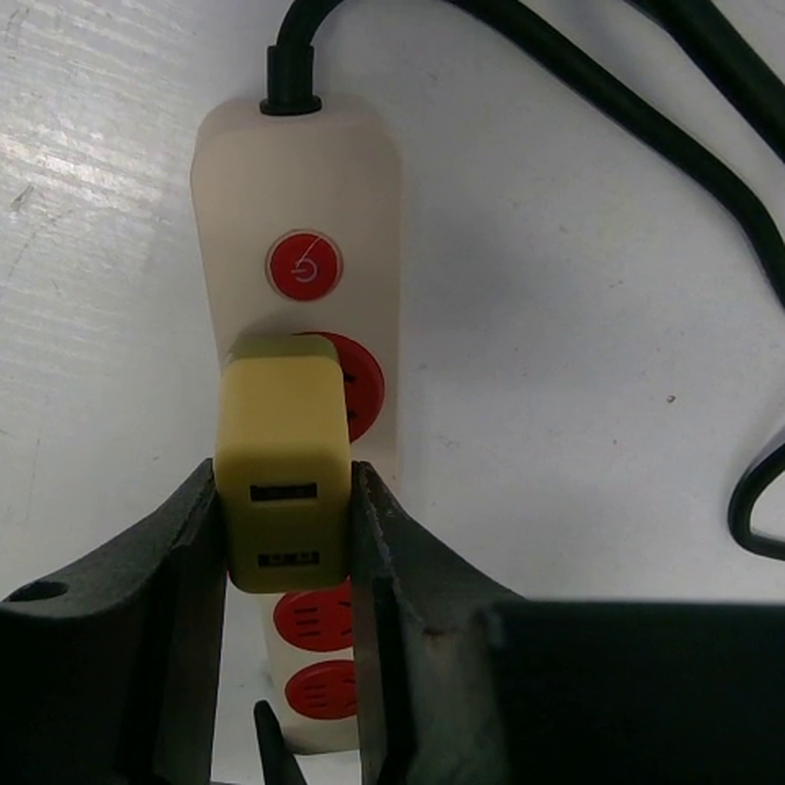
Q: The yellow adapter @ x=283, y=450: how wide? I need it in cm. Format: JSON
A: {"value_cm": 2.7}
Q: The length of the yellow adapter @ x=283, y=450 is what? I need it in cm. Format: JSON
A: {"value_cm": 5.6}
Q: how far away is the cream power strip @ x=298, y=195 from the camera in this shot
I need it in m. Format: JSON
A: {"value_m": 0.132}
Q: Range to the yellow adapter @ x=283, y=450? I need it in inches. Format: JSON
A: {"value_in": 4.9}
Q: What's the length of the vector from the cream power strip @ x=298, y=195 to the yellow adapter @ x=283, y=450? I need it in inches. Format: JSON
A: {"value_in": 2.1}
